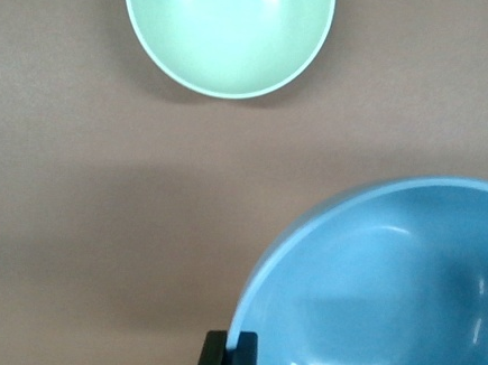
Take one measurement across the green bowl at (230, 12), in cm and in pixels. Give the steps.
Physical span ≈ 13.3 cm
Opposite edges: (129, 16), (332, 16)
Span in pixels = 332 - 129 = 203 px
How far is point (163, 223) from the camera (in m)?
0.35
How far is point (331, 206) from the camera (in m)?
0.14
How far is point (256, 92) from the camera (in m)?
0.29
